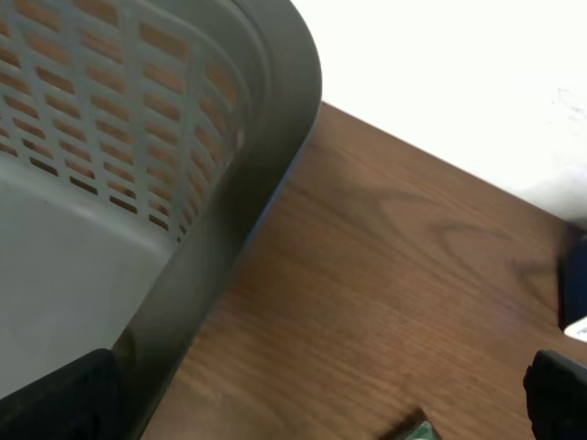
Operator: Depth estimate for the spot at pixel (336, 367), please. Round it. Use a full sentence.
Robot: From the viewpoint of this photo, the spot at pixel (336, 367) is 39 centimeters away.
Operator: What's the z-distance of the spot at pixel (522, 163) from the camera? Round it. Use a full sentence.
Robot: The spot at pixel (522, 163) lies at roughly 49 centimeters from the camera.
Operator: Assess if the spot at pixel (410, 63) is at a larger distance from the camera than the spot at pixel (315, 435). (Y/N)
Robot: Y
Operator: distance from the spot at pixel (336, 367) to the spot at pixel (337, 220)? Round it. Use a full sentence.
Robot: Measured in 3D, the distance from the spot at pixel (336, 367) to the spot at pixel (337, 220) is 15 centimeters.
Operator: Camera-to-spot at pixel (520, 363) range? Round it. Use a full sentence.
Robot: The depth of the spot at pixel (520, 363) is 43 centimeters.
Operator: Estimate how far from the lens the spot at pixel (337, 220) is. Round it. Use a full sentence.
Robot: In camera coordinates, the spot at pixel (337, 220) has a depth of 46 centimeters.
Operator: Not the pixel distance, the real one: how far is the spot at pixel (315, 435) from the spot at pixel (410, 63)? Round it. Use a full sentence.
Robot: In the real scene, the spot at pixel (315, 435) and the spot at pixel (410, 63) are separated by 37 centimeters, point to point.
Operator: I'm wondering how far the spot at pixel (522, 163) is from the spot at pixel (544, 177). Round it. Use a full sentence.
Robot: The distance separating the spot at pixel (544, 177) and the spot at pixel (522, 163) is roughly 3 centimeters.
